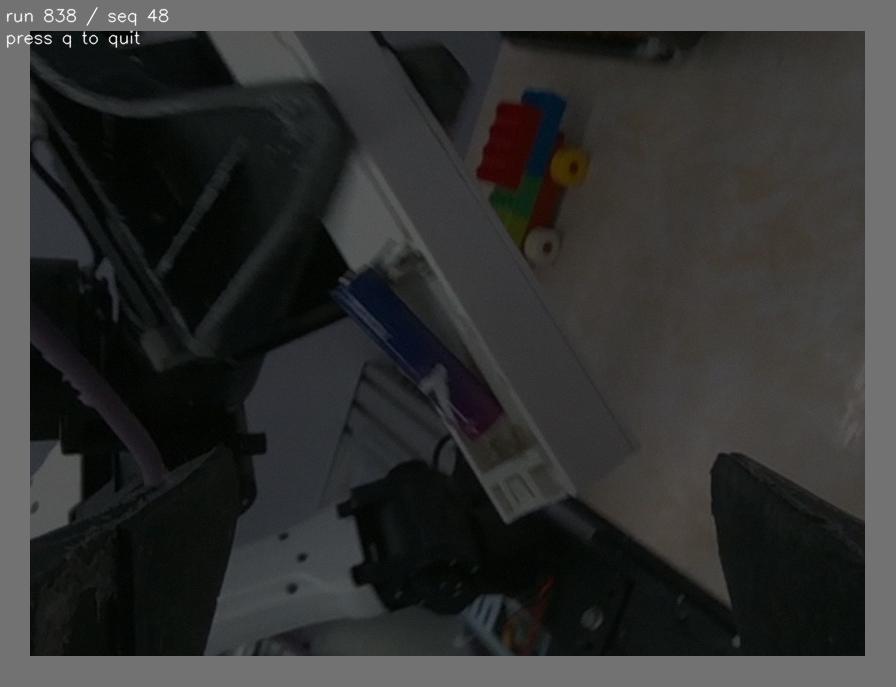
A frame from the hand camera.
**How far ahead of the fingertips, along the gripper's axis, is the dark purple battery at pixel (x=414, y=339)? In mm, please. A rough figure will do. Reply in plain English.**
Something like 28 millimeters.

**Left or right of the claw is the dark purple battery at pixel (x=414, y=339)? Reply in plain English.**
The answer is left.

